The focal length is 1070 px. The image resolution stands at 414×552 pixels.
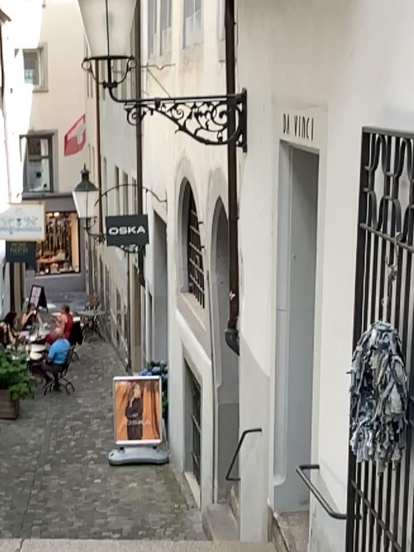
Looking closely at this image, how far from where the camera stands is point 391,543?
374 centimetres

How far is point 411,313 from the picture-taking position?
136 inches

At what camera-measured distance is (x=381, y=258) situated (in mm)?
3823

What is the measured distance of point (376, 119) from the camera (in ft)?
13.2
